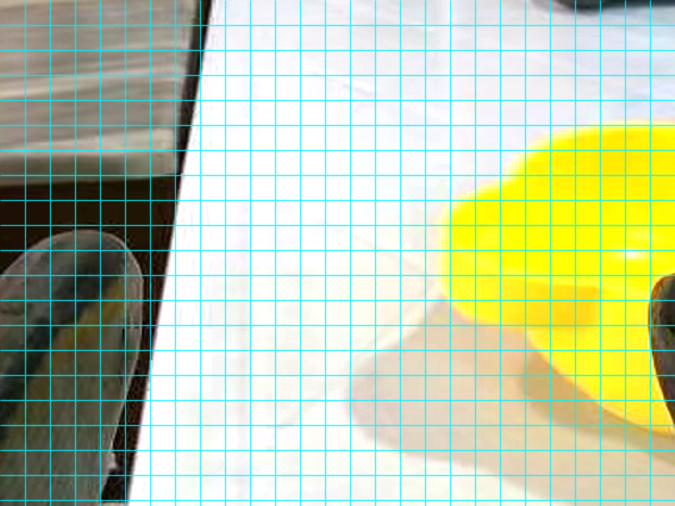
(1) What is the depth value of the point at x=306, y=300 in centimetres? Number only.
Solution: 26.9
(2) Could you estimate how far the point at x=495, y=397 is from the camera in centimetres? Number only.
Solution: 22.9
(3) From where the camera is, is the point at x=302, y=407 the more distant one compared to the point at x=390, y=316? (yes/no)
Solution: No
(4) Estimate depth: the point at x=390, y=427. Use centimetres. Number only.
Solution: 22.0
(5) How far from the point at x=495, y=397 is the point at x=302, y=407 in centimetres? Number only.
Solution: 5.5
